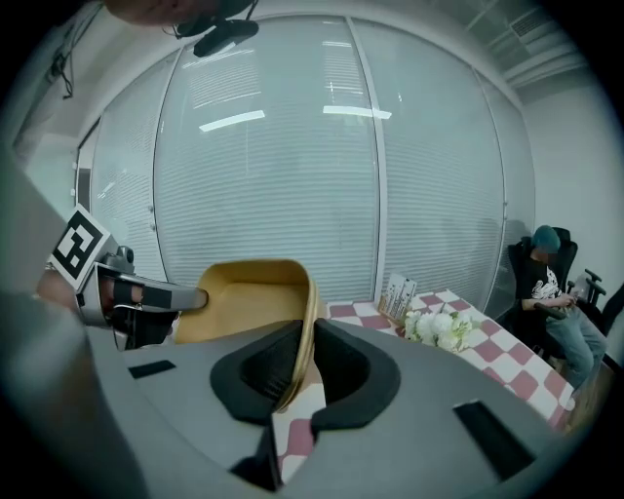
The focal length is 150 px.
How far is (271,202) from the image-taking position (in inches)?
22.19

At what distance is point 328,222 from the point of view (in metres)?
0.583

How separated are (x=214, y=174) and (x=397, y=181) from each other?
767 millimetres

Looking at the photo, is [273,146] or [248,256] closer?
[273,146]

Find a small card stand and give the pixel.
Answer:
(397, 294)

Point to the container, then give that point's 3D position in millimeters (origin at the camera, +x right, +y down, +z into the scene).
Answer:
[248, 297], at (-72, 59, 155)

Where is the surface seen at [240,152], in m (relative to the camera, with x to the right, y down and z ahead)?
(-0.293, -0.386, 0.512)

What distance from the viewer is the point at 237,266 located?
15.3cm

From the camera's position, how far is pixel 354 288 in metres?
0.648

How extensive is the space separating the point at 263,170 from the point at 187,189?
378 millimetres

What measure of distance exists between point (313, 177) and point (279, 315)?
20.80 inches

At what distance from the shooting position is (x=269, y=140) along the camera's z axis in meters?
0.506

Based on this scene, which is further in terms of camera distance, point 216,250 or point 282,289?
point 216,250

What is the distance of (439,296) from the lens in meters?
0.456

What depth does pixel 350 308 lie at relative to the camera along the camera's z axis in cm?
46.8

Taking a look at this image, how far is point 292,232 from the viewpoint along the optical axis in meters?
0.592

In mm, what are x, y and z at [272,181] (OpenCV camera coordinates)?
(-154, -255, 546)

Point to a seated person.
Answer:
(547, 284)

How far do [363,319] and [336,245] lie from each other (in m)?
0.305
